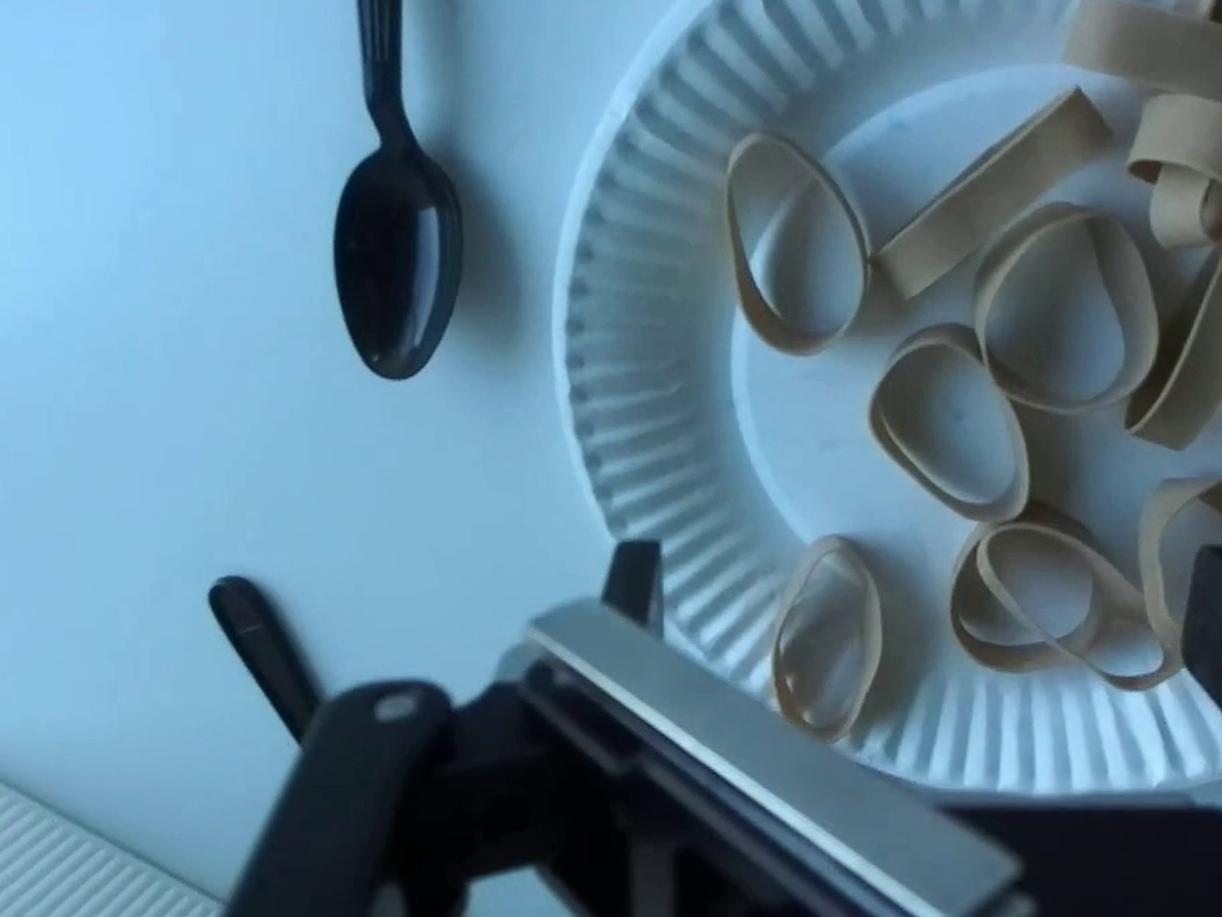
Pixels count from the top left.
Compute the real length of the strip at pixel [1063, 138]. -> 55 millimeters
Work out which of the spoon at pixel [396, 218] and the strip at pixel [1063, 138] is closer to the camera. -> the strip
For a two-finger grasp, how wide is the strip at pixel [1063, 138]? -> 15 millimeters
What's the camera's distance to the white fluted paper plate? -> 212 millimeters
